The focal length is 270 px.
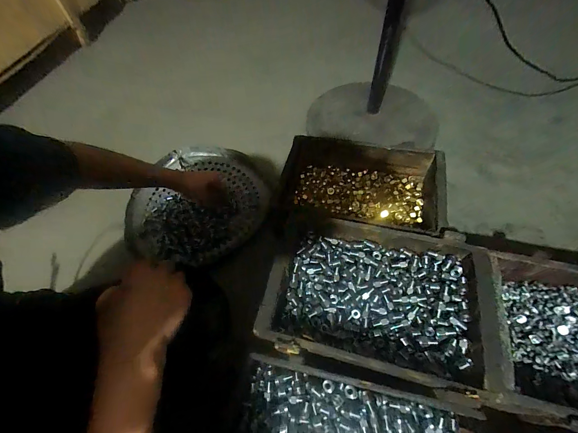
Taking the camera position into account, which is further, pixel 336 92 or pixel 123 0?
pixel 123 0

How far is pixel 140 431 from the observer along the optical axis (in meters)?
0.222

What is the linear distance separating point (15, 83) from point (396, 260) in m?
1.371

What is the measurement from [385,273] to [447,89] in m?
0.887

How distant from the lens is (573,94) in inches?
37.37

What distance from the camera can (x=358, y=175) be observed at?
70.9 centimetres

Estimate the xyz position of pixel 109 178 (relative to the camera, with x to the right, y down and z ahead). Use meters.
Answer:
(-0.278, -0.059, 0.423)

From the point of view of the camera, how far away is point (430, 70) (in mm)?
1139

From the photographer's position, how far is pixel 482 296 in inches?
17.40

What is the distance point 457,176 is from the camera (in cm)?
76.6

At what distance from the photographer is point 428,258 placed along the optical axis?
0.505m

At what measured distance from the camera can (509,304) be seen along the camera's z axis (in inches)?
20.15

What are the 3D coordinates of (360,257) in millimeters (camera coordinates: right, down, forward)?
(141, 81, 539)

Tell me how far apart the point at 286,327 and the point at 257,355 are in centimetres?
7.4

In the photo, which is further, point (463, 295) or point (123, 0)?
point (123, 0)

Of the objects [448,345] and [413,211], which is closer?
[448,345]

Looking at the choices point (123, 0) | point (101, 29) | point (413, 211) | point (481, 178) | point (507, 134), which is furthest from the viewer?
point (123, 0)

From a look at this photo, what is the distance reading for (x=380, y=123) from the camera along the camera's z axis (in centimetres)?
83.0

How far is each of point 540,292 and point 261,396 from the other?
0.534m

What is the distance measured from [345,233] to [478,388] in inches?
11.81

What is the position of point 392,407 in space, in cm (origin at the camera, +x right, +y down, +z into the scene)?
(15.5, 28.6, 40.8)

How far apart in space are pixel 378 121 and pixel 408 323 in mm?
596

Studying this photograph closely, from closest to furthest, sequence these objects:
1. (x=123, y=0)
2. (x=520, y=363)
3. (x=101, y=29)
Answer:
(x=520, y=363) < (x=101, y=29) < (x=123, y=0)
